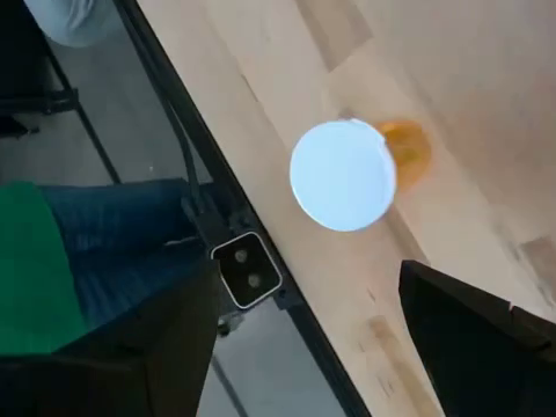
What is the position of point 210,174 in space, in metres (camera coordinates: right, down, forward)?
(-0.051, -0.026, 0.285)

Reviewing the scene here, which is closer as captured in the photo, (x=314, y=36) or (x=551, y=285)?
(x=551, y=285)

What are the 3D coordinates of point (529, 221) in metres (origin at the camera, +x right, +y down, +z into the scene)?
(0.117, 0.006, 0.173)

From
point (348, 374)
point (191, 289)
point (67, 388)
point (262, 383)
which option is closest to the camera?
point (67, 388)

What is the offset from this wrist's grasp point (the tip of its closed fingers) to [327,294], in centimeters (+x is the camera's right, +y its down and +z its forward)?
(2.3, 4.0, 14.6)

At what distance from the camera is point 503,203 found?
177mm

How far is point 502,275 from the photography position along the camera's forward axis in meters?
0.186

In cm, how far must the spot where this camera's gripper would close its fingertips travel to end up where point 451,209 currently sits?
11.5

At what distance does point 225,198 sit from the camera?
283 mm

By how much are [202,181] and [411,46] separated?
17.2 centimetres

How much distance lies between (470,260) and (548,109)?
7.9cm

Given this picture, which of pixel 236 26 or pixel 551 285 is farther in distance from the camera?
pixel 236 26

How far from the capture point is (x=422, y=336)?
0.303 feet

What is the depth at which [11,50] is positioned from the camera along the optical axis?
1.756m

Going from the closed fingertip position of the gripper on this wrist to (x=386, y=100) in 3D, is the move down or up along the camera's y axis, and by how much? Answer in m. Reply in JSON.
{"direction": "up", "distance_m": 0.076}

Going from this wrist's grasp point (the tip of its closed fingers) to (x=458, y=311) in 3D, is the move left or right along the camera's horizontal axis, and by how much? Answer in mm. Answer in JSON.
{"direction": "right", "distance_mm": 27}

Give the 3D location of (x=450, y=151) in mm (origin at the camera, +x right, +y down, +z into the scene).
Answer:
(85, -28, 186)

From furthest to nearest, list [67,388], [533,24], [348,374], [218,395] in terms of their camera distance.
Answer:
[218,395], [348,374], [533,24], [67,388]

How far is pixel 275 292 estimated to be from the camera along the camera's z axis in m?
0.250

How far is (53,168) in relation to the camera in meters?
2.136

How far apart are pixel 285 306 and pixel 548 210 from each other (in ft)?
0.569

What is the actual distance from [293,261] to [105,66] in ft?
5.635

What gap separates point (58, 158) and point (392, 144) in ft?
7.485

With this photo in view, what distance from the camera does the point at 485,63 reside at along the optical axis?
167mm

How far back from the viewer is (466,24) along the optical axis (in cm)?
16.8

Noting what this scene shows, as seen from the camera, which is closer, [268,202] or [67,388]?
[67,388]
